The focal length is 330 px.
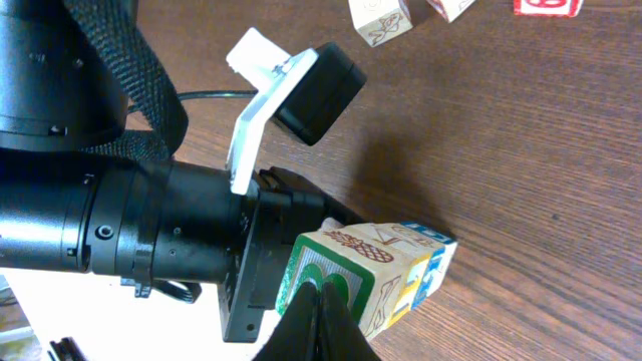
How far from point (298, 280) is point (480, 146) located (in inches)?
5.57

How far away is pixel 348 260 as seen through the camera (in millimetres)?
101

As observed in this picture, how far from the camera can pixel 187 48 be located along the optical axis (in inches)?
14.16

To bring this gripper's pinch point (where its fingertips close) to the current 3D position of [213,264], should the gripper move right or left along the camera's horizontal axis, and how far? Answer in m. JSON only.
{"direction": "left", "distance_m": 0.046}

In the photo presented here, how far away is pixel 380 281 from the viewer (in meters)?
0.100

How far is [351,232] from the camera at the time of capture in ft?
0.427

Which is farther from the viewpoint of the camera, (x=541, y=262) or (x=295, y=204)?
(x=541, y=262)

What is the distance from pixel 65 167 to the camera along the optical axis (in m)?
0.126

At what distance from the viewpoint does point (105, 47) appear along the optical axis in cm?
9.4

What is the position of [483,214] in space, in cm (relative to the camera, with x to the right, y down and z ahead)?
(9.5, 2.0, 18.7)

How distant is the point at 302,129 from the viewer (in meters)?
0.144

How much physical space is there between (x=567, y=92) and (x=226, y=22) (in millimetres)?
297

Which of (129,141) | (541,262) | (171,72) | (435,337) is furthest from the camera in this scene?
(171,72)

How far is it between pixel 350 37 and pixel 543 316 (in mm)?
216

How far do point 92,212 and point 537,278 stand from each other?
21.2 centimetres

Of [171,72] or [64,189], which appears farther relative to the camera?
[171,72]

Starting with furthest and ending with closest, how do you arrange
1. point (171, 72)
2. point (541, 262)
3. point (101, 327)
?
point (101, 327) → point (171, 72) → point (541, 262)

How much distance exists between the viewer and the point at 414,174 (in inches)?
8.27

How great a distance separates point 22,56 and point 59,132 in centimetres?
2.4

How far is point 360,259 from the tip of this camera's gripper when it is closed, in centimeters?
1.9

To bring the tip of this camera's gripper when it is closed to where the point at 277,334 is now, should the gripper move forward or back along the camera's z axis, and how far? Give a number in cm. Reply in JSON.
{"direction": "back", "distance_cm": 3.1}

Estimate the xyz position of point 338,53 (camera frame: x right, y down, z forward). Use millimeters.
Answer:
(9, -55, 142)

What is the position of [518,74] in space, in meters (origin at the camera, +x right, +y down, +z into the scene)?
(0.114, -0.060, 0.184)

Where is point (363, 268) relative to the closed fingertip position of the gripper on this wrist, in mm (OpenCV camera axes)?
(14, -8, 4)

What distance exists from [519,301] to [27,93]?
0.227 m

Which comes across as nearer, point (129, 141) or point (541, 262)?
point (129, 141)

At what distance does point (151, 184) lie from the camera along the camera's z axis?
13.6 centimetres
